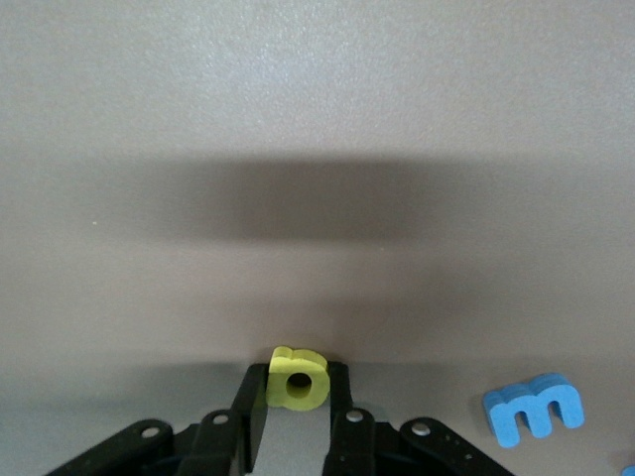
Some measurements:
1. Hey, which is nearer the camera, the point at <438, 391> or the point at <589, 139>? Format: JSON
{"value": "point at <589, 139>"}
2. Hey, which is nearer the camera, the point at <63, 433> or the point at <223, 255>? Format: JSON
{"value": "point at <223, 255>"}
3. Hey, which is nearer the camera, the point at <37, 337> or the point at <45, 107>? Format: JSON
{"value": "point at <45, 107>"}
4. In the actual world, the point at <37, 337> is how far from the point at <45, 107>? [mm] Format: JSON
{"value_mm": 88}
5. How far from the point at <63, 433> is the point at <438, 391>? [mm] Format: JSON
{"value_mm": 160}
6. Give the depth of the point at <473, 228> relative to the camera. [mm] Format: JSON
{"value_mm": 139}
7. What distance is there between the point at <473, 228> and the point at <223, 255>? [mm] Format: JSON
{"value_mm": 91}
